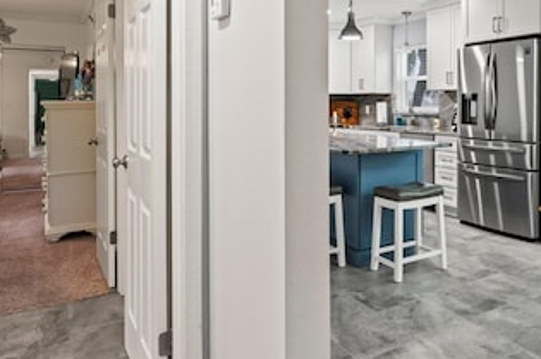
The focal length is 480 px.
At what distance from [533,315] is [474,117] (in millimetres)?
2242

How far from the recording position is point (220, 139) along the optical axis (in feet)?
5.39

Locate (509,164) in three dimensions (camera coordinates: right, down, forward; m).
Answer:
(2.17, -0.13, 4.03)

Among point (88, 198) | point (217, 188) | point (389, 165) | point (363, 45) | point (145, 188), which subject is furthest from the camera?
point (363, 45)

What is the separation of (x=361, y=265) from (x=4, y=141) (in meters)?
8.29

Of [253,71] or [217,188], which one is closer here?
[253,71]

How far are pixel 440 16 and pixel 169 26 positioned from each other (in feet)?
14.4

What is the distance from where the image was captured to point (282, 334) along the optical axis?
1236 mm

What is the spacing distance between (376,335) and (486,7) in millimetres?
3273

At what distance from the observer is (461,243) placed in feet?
13.5

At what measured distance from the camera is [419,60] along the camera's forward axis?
6119 mm

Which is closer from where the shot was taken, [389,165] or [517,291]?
[517,291]

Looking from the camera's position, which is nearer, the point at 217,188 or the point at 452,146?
the point at 217,188

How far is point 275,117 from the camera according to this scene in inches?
47.0

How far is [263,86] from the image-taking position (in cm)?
126

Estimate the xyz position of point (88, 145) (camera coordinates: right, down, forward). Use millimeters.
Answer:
(-1529, -339, 4661)

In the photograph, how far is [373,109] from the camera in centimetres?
716

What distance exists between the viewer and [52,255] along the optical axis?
443 cm

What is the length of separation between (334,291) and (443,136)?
2.74m

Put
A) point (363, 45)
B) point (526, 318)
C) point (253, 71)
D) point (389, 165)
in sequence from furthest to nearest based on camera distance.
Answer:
1. point (363, 45)
2. point (389, 165)
3. point (526, 318)
4. point (253, 71)

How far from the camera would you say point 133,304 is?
8.11ft

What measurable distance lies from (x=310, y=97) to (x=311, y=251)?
0.38m

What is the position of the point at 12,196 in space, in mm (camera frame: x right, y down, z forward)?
(-3159, 144, 7097)
